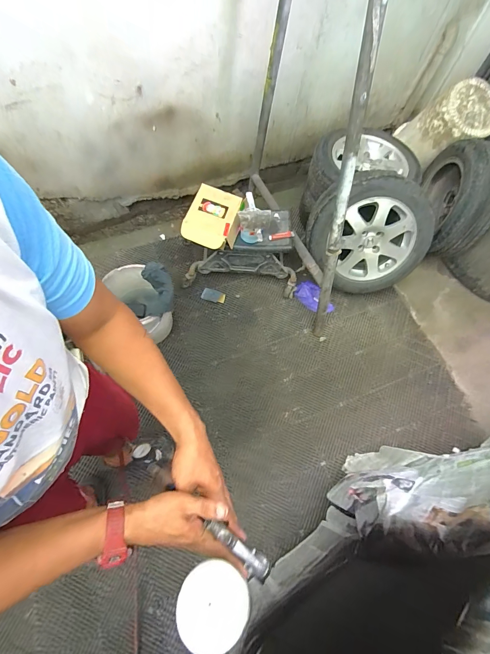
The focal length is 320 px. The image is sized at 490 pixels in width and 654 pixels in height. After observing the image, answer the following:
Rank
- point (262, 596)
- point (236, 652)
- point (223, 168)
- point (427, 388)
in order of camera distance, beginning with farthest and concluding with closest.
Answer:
point (223, 168) > point (427, 388) > point (262, 596) > point (236, 652)

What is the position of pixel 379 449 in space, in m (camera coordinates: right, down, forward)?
(0.576, 0.524, 1.350)

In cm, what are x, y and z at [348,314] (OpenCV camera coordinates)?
(55.7, -6.6, 170.2)

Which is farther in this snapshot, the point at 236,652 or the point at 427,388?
the point at 427,388

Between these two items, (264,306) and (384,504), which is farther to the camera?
(264,306)

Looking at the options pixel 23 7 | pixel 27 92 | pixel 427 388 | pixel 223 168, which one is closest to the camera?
pixel 23 7

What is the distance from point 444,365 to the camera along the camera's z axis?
1.62 meters

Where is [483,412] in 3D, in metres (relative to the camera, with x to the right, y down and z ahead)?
(1.154, 0.414, 1.528)

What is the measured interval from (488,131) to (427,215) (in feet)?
2.37

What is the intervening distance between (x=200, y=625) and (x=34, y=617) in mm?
1263

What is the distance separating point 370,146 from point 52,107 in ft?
5.10

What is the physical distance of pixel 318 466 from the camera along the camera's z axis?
54.60 inches

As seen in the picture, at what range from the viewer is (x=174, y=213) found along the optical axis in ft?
6.82

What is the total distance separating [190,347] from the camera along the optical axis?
1588 millimetres

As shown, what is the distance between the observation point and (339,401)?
1514mm

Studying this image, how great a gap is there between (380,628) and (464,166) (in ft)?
5.98

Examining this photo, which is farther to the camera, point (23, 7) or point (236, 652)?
point (23, 7)

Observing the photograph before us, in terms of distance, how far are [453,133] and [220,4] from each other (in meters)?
1.28

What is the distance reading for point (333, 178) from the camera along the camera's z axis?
151.8cm

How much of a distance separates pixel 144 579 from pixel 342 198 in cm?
160.1

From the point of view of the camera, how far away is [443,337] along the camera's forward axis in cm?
170.1

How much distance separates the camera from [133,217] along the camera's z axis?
1.99m

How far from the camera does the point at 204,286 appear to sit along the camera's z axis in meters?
1.71
